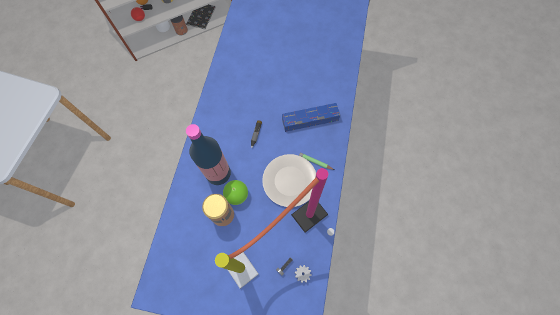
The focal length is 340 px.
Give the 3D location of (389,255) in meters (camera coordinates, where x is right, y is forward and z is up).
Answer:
(0.512, 1.594, -0.460)

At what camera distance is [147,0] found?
74.43 inches

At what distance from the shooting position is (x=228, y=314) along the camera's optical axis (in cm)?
89.3

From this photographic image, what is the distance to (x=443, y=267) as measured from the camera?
1.571 metres

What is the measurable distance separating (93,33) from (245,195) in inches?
69.78

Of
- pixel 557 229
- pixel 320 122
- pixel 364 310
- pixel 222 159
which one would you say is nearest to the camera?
pixel 222 159

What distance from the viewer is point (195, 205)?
0.998 m

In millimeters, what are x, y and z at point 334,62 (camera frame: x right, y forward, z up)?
(185, 1167, 324)

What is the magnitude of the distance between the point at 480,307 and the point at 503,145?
81.9cm

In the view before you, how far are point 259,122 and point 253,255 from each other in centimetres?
40.1

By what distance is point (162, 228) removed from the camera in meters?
0.977

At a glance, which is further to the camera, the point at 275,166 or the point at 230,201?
the point at 275,166

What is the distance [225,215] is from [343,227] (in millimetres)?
896

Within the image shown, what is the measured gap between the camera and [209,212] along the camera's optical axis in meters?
0.867

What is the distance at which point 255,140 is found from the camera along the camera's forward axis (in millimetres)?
1055

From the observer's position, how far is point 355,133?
5.973 ft

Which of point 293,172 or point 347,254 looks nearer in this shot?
point 293,172
